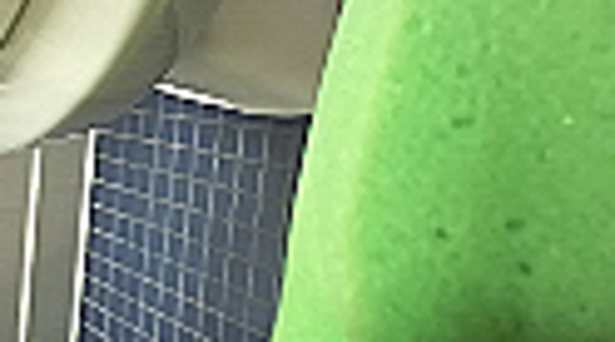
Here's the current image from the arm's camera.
Input: How much more distant than pixel (260, 180) is pixel (136, 185) in cm? Answer in JSON.
Output: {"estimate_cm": 16.5}
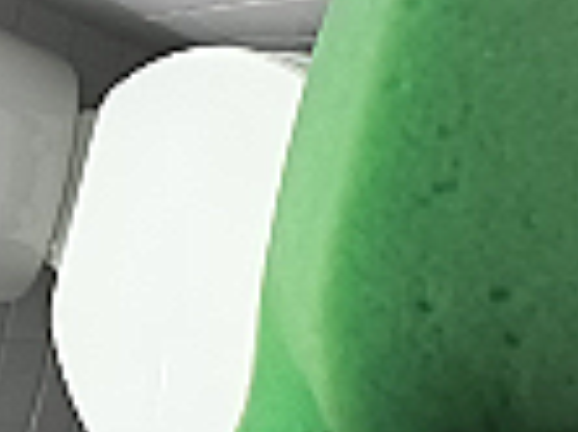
Input: How much more distant than pixel (236, 65) is pixel (75, 242) in cm? Answer in JSON.
Output: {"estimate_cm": 15.7}
